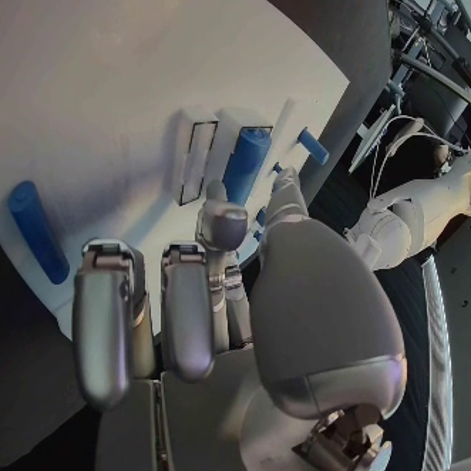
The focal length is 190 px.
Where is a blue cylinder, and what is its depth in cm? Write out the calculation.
Location: (246, 164)
Endpoints: (231, 156), (260, 168)
Apparent size = √((260 − 231)² + (168 − 156)²) = 31 px
True size ≈ 2.4 cm
Distance from the camera = focal length × true size / apparent size = 190 × 2.4 / 31 = 14.7 cm
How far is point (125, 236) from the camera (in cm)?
12.4
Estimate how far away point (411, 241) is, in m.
0.302
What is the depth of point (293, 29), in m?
0.117
